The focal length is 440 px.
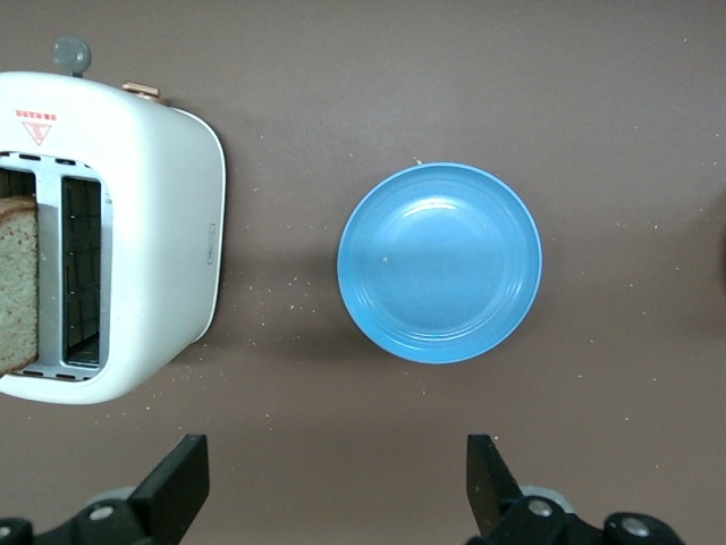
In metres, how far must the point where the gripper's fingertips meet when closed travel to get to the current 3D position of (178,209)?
0.232

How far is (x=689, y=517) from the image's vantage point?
51.5 centimetres

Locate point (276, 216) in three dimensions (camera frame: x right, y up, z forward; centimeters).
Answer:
(-9.1, 6.1, 44.0)

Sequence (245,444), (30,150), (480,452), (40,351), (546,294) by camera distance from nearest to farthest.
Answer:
(480,452) < (30,150) < (40,351) < (546,294) < (245,444)

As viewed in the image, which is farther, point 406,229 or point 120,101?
point 406,229

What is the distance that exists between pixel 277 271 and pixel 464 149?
22.4cm

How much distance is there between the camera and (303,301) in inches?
18.06

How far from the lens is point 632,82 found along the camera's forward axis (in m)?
0.418

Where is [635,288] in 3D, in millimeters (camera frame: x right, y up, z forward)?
(283, -12, 460)

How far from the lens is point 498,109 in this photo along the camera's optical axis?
0.422 metres

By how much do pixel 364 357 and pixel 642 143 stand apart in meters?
0.353

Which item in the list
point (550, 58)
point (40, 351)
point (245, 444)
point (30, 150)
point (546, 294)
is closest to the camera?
point (30, 150)

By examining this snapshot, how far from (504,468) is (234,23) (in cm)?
43.4

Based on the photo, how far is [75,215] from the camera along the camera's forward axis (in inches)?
11.60

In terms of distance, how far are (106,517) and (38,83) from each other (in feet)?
0.903

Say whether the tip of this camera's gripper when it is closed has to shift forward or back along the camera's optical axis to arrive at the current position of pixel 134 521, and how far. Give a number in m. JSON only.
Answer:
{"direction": "back", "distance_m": 0.063}

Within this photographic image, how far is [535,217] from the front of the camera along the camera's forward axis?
444 mm

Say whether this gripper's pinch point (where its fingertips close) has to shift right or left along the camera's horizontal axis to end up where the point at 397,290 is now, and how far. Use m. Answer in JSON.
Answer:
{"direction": "right", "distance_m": 0.042}

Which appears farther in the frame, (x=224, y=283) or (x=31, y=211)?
(x=224, y=283)

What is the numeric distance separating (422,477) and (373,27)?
475mm

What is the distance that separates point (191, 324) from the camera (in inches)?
15.28

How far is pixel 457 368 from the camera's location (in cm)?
47.6

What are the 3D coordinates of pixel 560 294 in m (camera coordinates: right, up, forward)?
(0.204, -0.018, 0.460)

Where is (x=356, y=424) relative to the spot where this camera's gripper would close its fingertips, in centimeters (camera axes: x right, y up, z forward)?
(-0.1, -10.0, 32.4)

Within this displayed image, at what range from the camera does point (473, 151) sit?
0.430 m

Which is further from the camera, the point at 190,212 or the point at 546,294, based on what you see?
the point at 546,294

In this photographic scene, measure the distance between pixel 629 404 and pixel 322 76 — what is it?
1.564 ft
